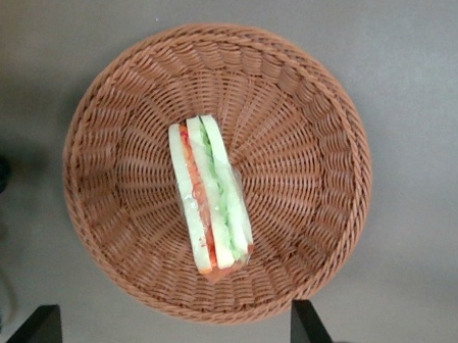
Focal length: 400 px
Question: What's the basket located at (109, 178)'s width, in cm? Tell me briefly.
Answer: From the image, the width of the basket located at (109, 178) is estimated at 28.8 centimetres.

